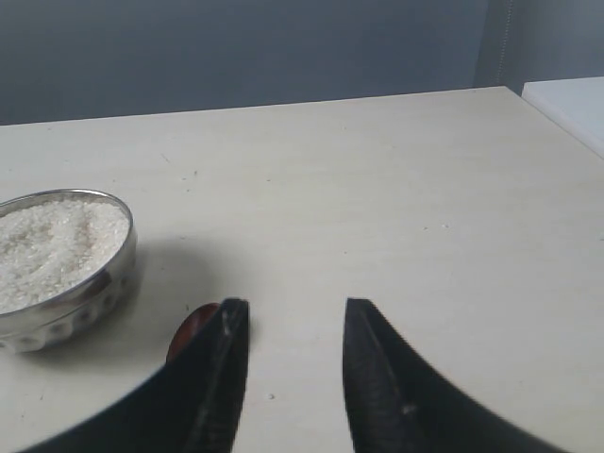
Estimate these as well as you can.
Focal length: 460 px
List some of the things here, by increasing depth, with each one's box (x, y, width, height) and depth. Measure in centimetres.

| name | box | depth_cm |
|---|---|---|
| silver metal bowl | [0, 190, 137, 162] | 28.6 |
| white rice | [0, 200, 128, 113] | 34.5 |

